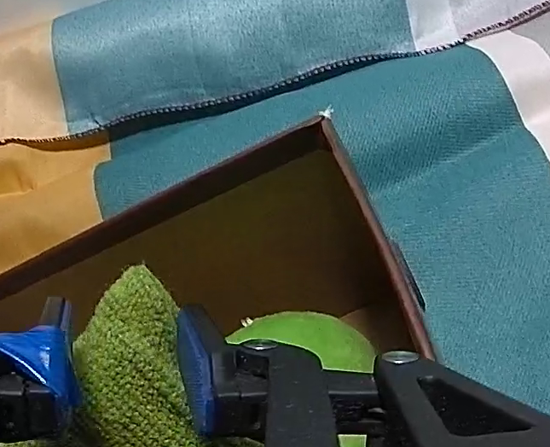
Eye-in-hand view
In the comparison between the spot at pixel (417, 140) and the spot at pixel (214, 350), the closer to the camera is the spot at pixel (214, 350).
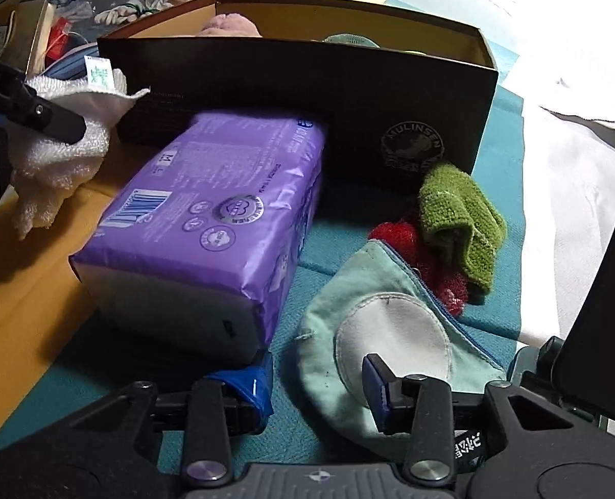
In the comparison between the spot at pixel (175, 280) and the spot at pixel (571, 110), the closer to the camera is the spot at pixel (175, 280).
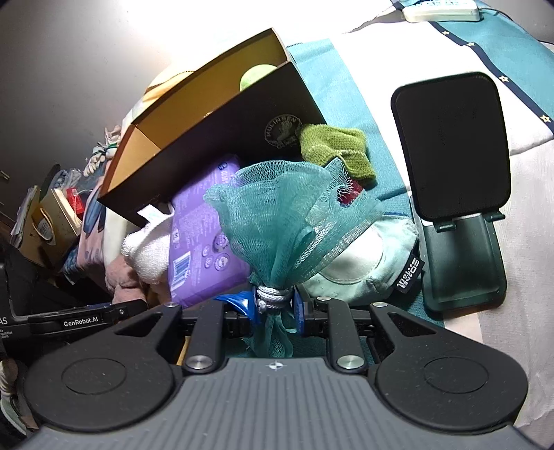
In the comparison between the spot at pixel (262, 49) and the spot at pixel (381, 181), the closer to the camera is the spot at pixel (381, 181).
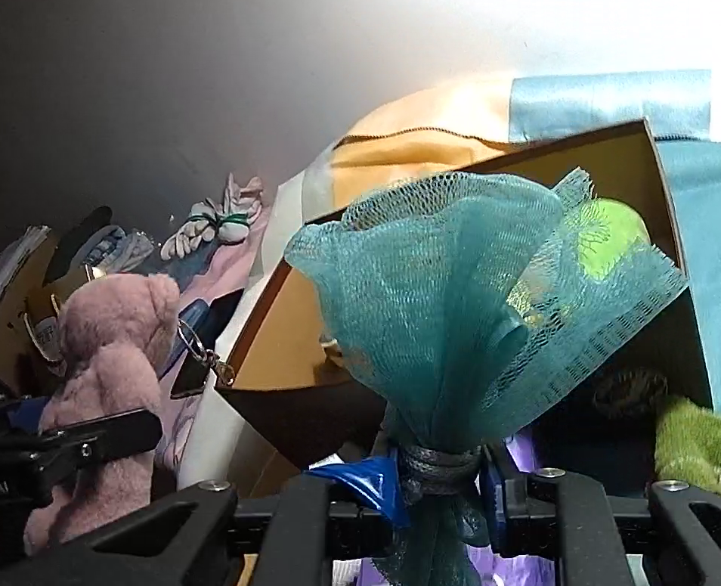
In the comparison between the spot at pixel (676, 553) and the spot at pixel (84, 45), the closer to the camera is the spot at pixel (676, 553).
